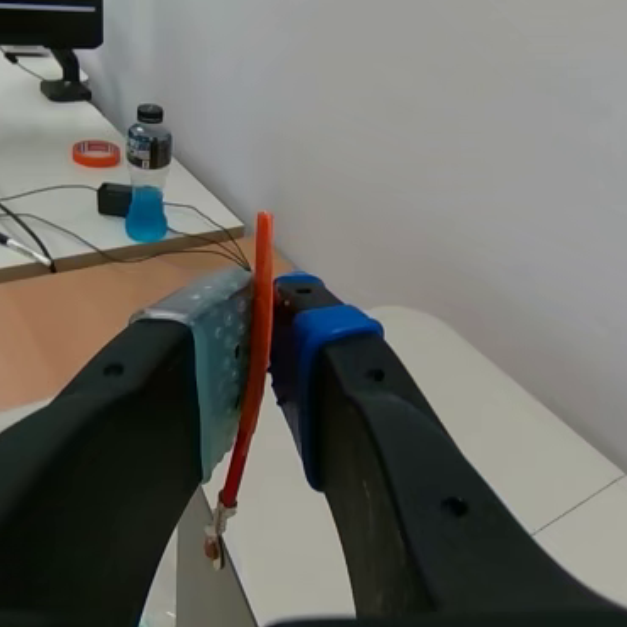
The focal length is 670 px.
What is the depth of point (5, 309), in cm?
91.8
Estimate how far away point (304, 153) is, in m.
1.039
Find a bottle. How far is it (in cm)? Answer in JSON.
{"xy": [146, 138], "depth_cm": 100.8}
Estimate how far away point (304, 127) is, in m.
1.024
